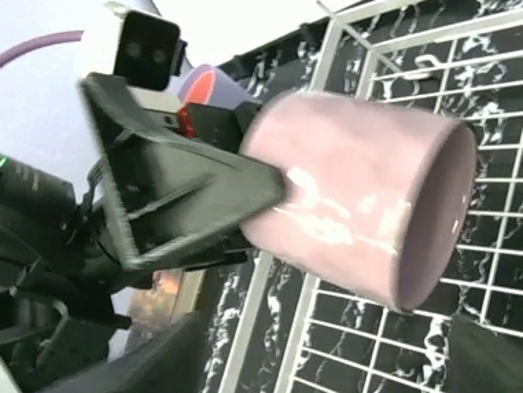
viewer distance to the mauve cup seen at (369, 216): 21.2 centimetres
the mauve cup seen at (369, 216) offset left or right: right: 1.9 centimetres
